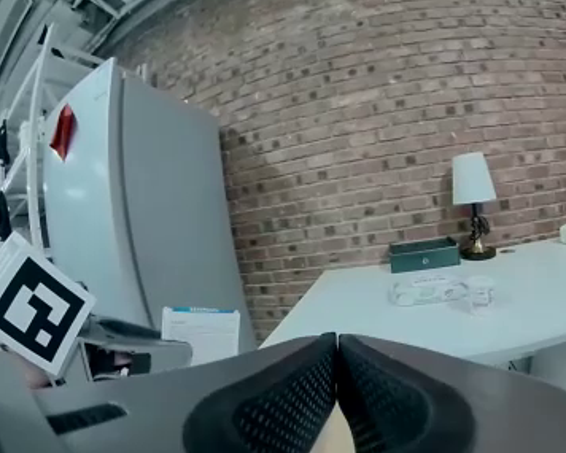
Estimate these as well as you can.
By my estimate, the spot at <290, 21> is 1002 millimeters from the camera.
The estimated distance from the spot at <213, 24> to the spot at <498, 183> is 1740 millimeters.
The distance from the camera to the spot at <498, 183> is 742 millimeters.
Measured point to point, the spot at <196, 189> and the spot at <290, 21> are 964 millimeters apart.
